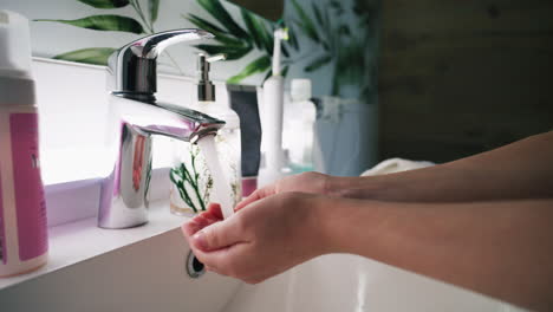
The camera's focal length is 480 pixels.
<question>which one closer to camera, the toothbrush near (274,115) or the faucet spout near (141,127)?</question>
<answer>faucet spout</answer>
<question>Estimate depth: the soap dispenser pump near (195,160). Answer in centimetres.</question>
<answer>49.4</answer>
<question>If I drew a straight line from the label on pink bottle near (28,186) to the toothbrush near (274,115), how long would it be in centimetres?</question>
<answer>36.6</answer>
<question>What distance is the label on pink bottle near (28,186) from the camera at in centimetres?</question>
<answer>35.7</answer>
<question>How far away from the viewer does point (228,28) sit in centimetres?</question>
<answer>64.2</answer>
<question>Which lies at the greater depth: point (537,1) or point (245,63)?</question>
<answer>point (537,1)</answer>
<question>Please tell me the depth of point (515,227) as seen from the camera. Answer in centimetres.</question>
<answer>30.9</answer>
